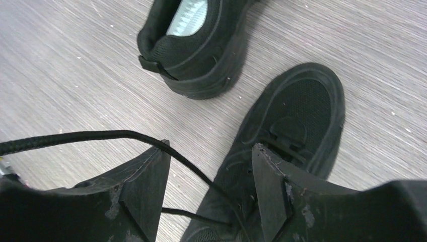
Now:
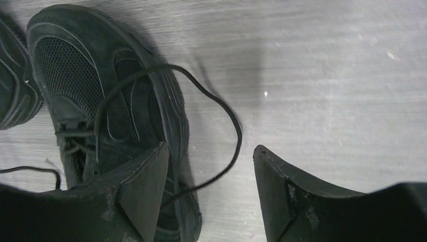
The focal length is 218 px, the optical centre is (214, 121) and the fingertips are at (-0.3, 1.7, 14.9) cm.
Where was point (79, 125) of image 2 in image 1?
[291, 147]
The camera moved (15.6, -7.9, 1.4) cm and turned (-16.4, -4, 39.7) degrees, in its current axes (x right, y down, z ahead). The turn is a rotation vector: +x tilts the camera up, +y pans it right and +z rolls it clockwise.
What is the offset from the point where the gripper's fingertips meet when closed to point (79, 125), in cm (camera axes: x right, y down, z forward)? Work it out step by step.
Match in image 1: (291, 147)
Lens distortion: small
Without the rotation = (291, 147) rotated by (16.4, 4, -39.7) degrees = (288, 24)
Parallax in x = 288 - 79 = 209 px
Pixels from centre = 288 - 214 = 74 px
Depth = (focal length * move right - pixels from centre * move ahead) / parallax = (218 * 15.6 - 74 * 1.4) / 209 = (3400.8 - 103.6) / 209 = 3297.2 / 209 = 15.8 cm
Right of the camera = (x - centre x) * depth / focal length = (79 - 214) * 15.8 / 218 = -9.8 cm
Down from the camera = (y - centre y) * depth / focal length = (125 - 121) * 15.8 / 218 = 0.3 cm
Offset = (right, down, depth) - fingertips = (-9.8, 0.3, 15.8) - (-0.3, 1.7, 14.9) = (-9.5, -1.4, 0.9) cm
Between the fingers? no
